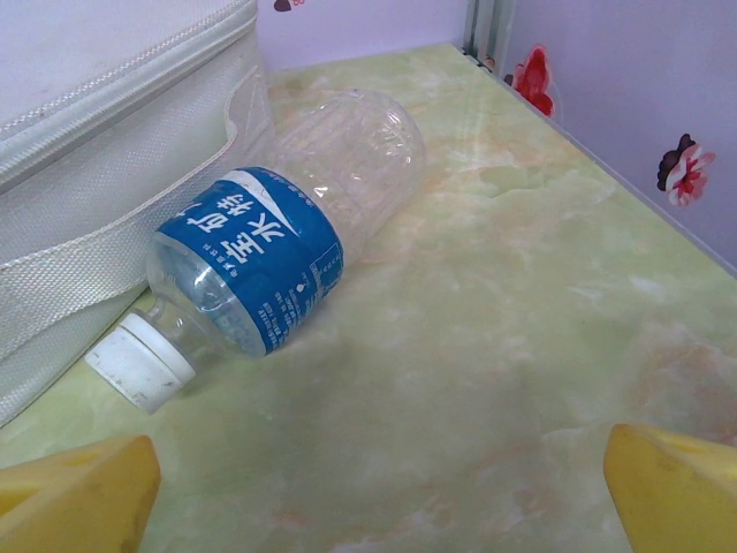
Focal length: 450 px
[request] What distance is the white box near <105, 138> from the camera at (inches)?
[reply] Approximately 6.6 inches.
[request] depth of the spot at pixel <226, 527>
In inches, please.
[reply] Roughly 5.7 inches.
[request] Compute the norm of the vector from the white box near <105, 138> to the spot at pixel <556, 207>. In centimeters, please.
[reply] Just about 22.2 centimeters.
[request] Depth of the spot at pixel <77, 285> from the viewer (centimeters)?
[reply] About 17.1 centimeters from the camera.
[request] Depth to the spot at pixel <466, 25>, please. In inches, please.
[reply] Maybe 17.5 inches.
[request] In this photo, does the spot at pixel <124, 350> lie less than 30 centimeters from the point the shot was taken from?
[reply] Yep.
